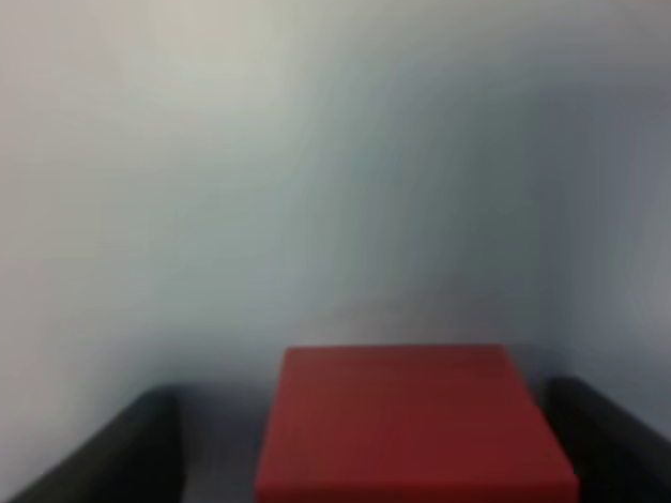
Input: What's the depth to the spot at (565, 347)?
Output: 11.7 centimeters.
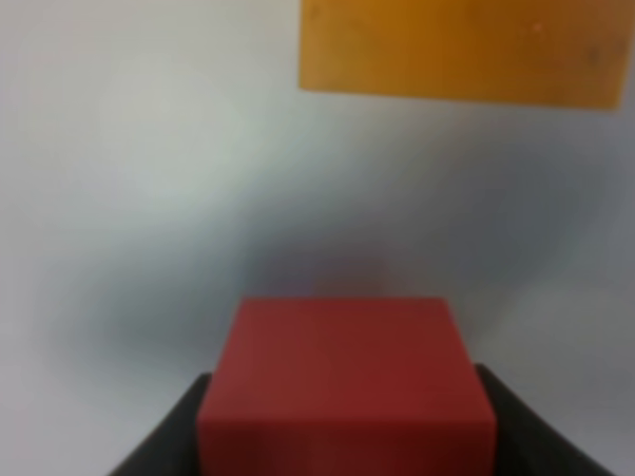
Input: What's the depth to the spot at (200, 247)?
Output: 13.0 centimeters.
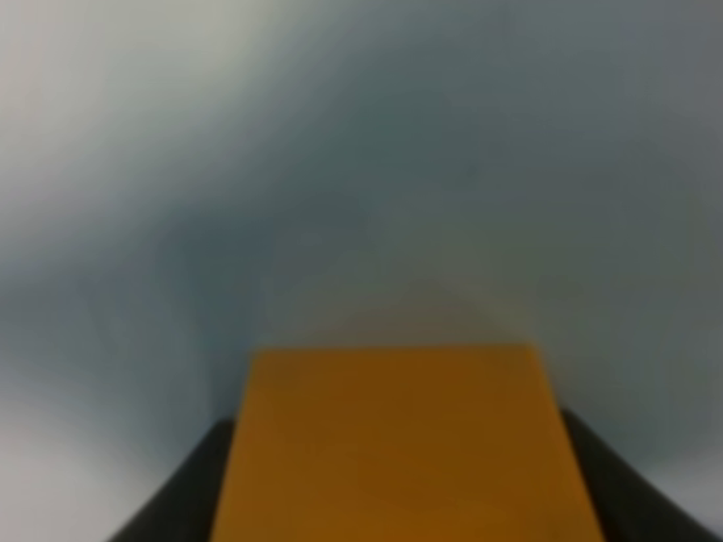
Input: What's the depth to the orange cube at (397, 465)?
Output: 9.6 centimeters.
